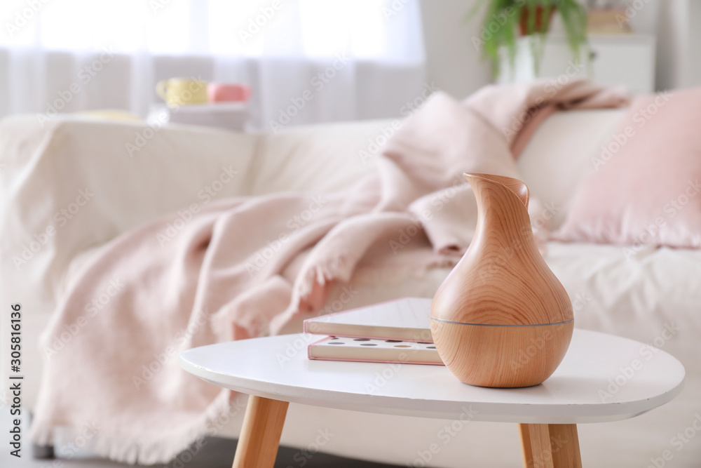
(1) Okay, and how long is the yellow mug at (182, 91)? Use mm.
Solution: 123 mm
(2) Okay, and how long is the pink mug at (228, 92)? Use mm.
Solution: 106 mm
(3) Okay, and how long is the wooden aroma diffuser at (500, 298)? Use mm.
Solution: 208 mm
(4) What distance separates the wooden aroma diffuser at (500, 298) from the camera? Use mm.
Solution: 1038 mm
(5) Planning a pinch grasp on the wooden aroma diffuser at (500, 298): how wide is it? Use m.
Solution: 0.133 m
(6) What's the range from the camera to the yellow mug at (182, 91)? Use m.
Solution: 2.560 m
